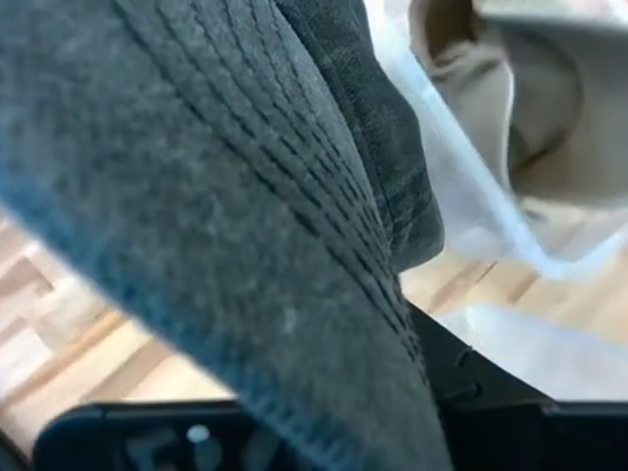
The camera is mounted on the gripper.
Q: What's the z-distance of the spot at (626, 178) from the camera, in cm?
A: About 31.0cm
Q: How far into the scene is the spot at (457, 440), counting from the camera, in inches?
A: About 2.3in
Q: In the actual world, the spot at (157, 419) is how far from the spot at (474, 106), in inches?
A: About 14.3in
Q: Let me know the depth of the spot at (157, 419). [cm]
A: About 3.6cm
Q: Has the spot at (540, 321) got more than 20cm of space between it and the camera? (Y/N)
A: Y
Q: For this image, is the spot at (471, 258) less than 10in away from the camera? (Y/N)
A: N
